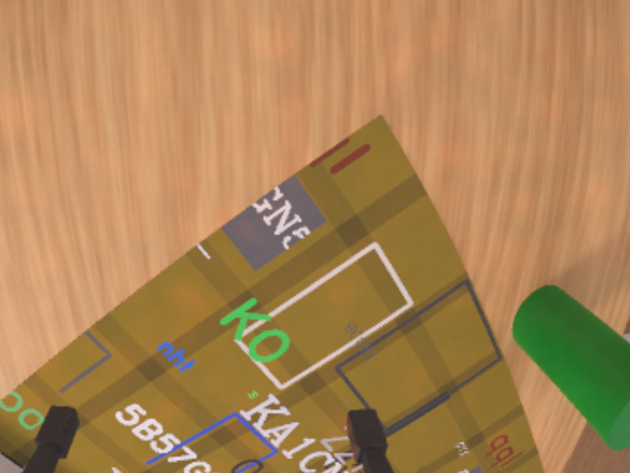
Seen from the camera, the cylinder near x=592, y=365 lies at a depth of 7 inches.
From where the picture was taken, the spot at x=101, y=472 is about 8 inches away.
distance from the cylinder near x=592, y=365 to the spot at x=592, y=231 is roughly 3 inches
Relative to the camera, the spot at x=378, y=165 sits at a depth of 7 inches.
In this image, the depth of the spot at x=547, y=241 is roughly 9 inches.
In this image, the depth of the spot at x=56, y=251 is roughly 7 inches.
